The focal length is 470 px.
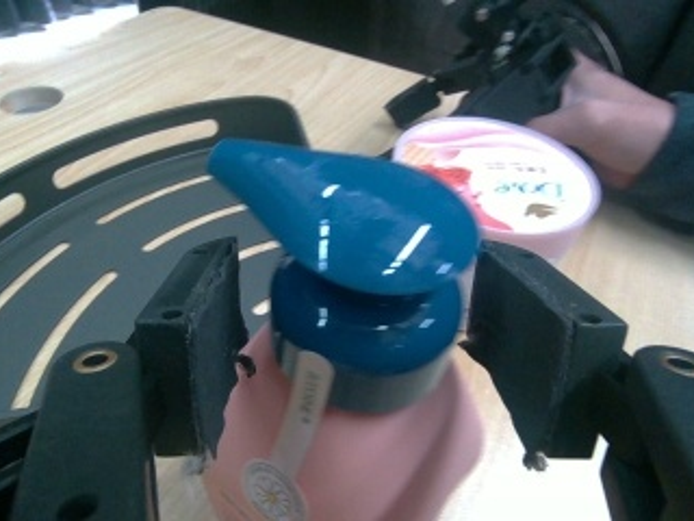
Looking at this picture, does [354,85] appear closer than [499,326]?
No

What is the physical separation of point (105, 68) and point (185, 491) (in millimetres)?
402

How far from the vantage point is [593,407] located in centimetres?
7.8

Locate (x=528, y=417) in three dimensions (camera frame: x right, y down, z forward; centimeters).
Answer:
(3.2, 2.8, 8.5)

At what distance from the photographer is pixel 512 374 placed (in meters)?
0.090

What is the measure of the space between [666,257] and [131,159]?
0.353 metres

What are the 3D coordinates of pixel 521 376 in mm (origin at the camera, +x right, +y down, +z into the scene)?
(31, 21, 87)

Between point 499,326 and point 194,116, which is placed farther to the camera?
point 194,116

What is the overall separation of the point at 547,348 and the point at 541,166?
17.9 centimetres

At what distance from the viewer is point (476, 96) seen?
293mm

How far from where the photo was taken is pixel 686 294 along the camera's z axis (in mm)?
287

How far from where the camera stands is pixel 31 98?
380mm

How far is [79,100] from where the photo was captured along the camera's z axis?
0.380 meters

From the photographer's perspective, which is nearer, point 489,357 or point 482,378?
point 489,357

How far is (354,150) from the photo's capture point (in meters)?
0.361

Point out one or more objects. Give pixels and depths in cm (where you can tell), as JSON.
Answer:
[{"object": "pink pump bottle", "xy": [354, 250]}, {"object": "black slotted corner rack", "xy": [18, 250], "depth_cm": 25.3}]

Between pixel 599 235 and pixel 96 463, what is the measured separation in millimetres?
333

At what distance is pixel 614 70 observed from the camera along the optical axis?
12.18 inches
